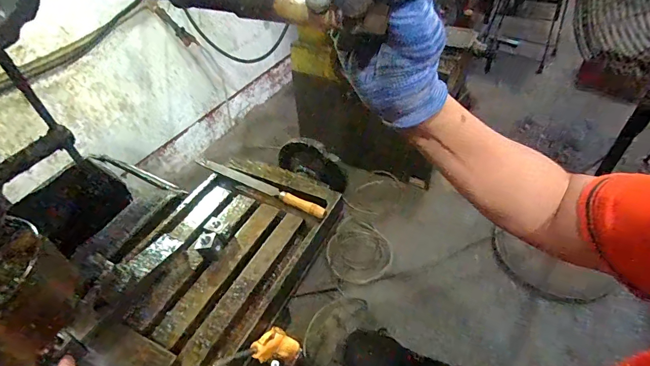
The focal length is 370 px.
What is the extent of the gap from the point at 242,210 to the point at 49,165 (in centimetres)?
125.2

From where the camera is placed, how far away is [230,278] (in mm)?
522

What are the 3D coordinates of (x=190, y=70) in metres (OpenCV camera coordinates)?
(-0.681, -0.573, 1.884)

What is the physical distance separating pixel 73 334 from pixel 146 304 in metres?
0.086

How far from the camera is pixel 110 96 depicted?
1573 millimetres

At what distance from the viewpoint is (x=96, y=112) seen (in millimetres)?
1538

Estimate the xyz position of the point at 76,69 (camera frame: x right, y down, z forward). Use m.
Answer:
(-0.952, -0.437, 1.423)

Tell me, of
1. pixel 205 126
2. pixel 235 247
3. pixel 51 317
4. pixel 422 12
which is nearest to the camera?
pixel 422 12

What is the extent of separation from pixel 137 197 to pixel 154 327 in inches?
9.16

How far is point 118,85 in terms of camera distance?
62.32 inches

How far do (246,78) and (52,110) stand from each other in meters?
1.082

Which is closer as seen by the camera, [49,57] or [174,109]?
[49,57]

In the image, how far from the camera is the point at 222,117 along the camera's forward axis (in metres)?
2.191

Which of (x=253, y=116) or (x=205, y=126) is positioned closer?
(x=205, y=126)

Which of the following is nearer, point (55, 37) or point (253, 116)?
point (55, 37)

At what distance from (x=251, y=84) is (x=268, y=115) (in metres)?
0.215

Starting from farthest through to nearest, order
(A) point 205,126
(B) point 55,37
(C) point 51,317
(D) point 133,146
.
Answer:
(A) point 205,126
(D) point 133,146
(B) point 55,37
(C) point 51,317

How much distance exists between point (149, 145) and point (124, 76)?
0.353m

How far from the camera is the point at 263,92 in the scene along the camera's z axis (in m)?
2.449

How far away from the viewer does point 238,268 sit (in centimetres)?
53.3

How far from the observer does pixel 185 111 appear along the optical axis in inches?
76.73

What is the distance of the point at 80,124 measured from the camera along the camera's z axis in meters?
1.488

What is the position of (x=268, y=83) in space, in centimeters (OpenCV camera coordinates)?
(-37.9, -66.5, 247.2)
